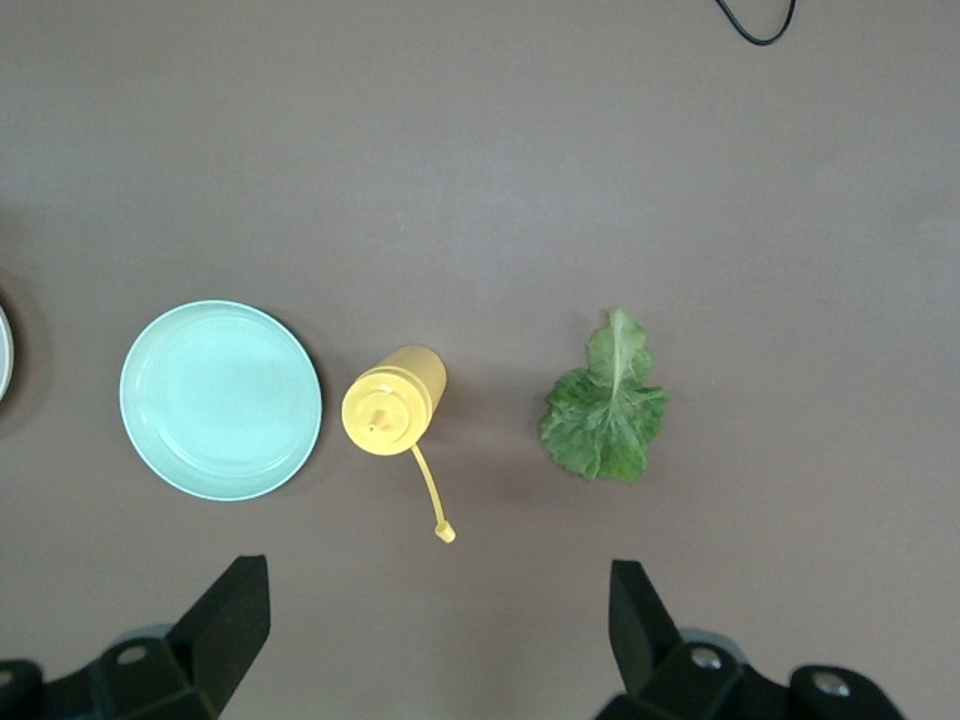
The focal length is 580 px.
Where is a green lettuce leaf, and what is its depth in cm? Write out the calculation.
Position in the image: (602, 420)
Edge pixels: (571, 472), (648, 350)
Size in the image = √((648 - 571)² + (472 - 350)²) = 144 px
Physical size ≈ 14.2 cm
Depth = focal length · physical size / size in the image = 580 · 14.2 / 144 = 57.2 cm
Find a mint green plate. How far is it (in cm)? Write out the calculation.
Position in the image: (221, 404)
Edge pixels: (120, 400), (320, 400)
Size in the image = 320 - 120 = 200 px
Physical size ≈ 19.5 cm
Depth = focal length · physical size / size in the image = 580 · 19.5 / 200 = 56.5 cm
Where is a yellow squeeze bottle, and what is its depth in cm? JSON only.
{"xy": [392, 401], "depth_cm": 40.5}
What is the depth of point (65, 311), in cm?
57.6
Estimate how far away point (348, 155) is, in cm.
55.0
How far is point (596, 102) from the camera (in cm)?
53.9
